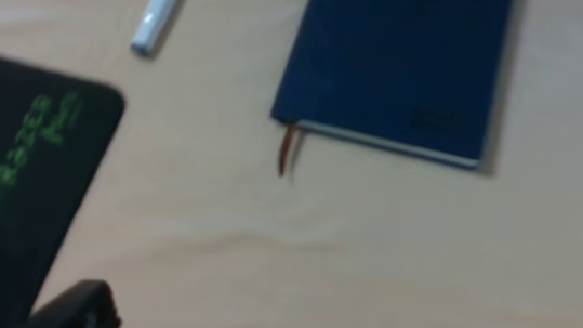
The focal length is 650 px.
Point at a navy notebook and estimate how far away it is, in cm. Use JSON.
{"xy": [395, 61], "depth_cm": 48.8}
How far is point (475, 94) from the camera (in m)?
0.48
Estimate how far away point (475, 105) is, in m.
0.47
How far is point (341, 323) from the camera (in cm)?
43.6
